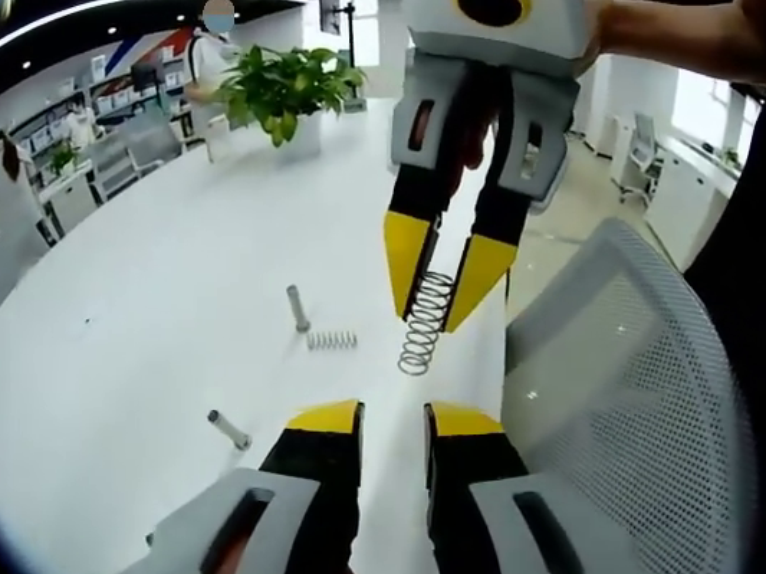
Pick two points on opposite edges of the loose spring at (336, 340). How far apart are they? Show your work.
Actual size ≈ 5.4 cm
Edge pixels: (306, 340), (357, 340)
Size in the image = 357 - 306 = 51 px
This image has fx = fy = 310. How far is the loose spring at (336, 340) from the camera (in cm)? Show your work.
Distance from the camera = focal length * actual size / size in the image = 310 * 5.4 / 51 = 32.8 cm
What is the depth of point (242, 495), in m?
0.045
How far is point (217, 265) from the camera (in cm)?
40.3
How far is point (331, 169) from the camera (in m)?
0.693
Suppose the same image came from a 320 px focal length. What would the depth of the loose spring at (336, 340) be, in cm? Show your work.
Distance from the camera = focal length * actual size / size in the image = 320 * 5.4 / 51 = 33.9 cm
